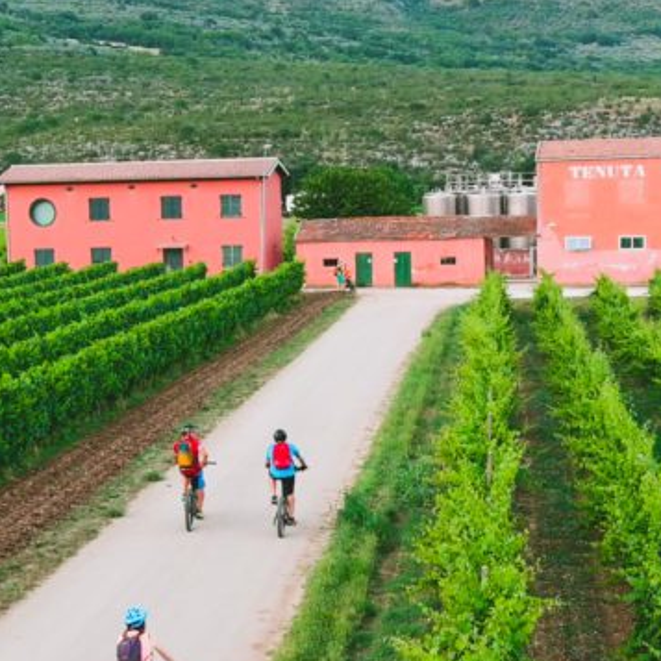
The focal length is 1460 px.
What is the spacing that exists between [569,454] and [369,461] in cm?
347

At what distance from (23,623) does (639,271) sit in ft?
144

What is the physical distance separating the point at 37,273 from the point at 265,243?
10.0 m

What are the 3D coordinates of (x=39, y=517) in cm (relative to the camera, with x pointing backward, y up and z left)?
(-2185, -281, 437)

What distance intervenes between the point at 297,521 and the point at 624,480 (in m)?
5.17

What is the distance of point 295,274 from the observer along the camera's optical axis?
187 ft

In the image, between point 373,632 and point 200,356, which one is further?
point 200,356

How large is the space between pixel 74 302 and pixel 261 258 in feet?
61.6

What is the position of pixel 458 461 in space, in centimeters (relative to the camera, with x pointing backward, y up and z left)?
(-2010, -180, -175)

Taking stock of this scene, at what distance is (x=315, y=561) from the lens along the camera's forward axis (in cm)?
1926

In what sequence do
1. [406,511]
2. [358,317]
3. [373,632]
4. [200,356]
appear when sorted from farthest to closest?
[358,317] → [200,356] → [406,511] → [373,632]

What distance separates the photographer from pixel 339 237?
208 ft

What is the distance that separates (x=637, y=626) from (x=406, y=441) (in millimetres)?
12316

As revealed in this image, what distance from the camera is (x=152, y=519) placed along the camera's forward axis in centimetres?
2188

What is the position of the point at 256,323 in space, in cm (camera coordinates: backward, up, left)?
(-4914, 25, 249)

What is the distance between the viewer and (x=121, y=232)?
2463 inches

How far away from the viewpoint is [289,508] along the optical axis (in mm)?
20826

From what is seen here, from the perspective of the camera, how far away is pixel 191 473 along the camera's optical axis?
21.0m

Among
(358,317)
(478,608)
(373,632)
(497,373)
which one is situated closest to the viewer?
(478,608)

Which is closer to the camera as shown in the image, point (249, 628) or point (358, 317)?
point (249, 628)

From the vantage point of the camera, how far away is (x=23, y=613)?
17071mm

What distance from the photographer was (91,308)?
44299 mm
